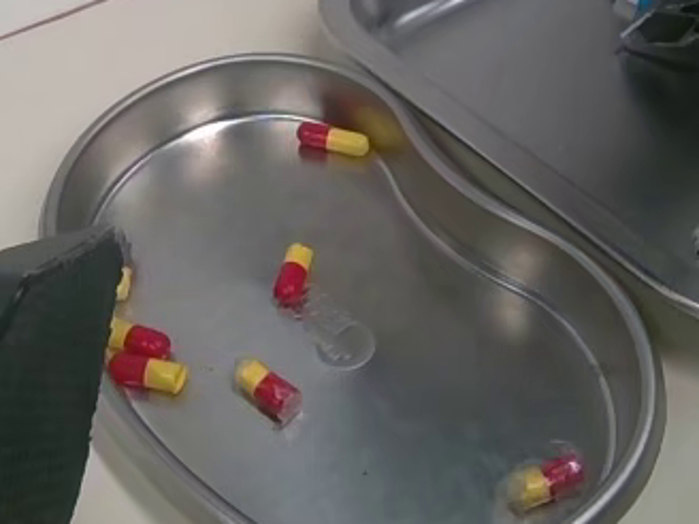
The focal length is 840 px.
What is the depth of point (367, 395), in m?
0.204
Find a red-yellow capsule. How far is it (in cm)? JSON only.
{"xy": [290, 282], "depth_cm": 22.3}
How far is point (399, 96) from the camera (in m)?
0.255
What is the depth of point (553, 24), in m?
0.316
